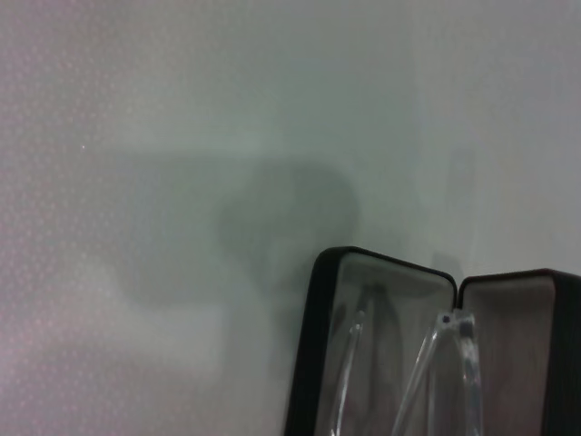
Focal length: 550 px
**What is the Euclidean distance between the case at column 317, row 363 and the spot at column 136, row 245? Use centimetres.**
~6.6 cm.

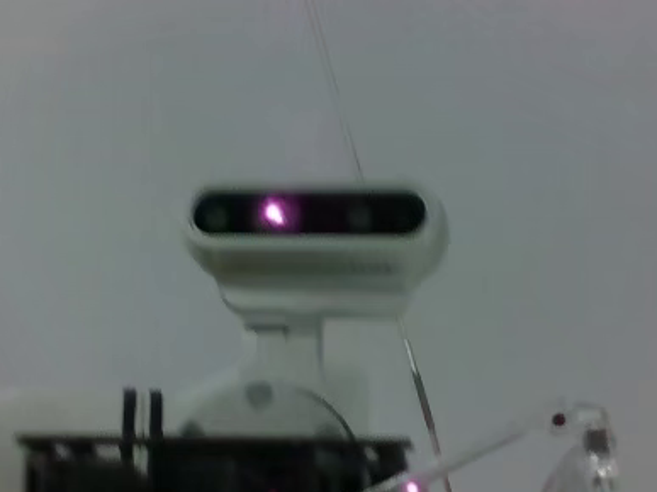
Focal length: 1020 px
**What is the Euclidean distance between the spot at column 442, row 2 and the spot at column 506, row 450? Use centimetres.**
~32.7 cm.

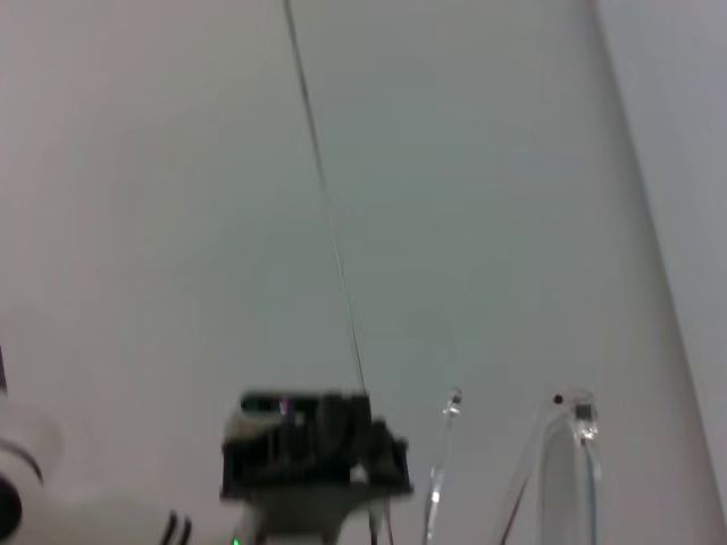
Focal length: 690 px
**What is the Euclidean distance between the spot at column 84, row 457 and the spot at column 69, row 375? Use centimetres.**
~8.8 cm.

